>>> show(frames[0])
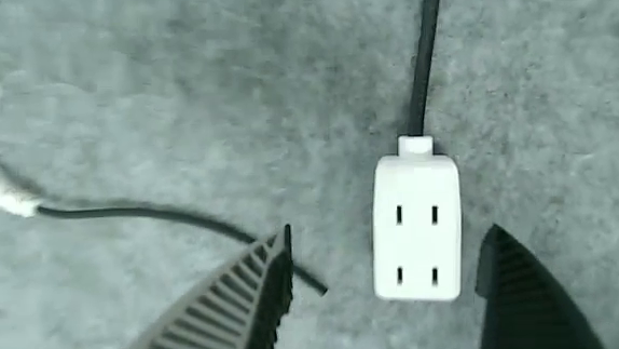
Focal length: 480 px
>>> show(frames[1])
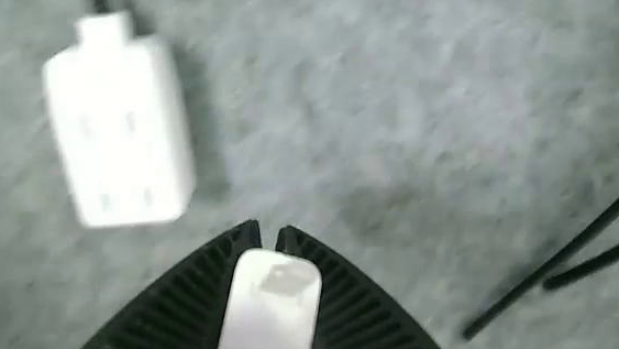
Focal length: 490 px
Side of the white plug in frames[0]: right.
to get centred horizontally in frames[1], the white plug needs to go right.
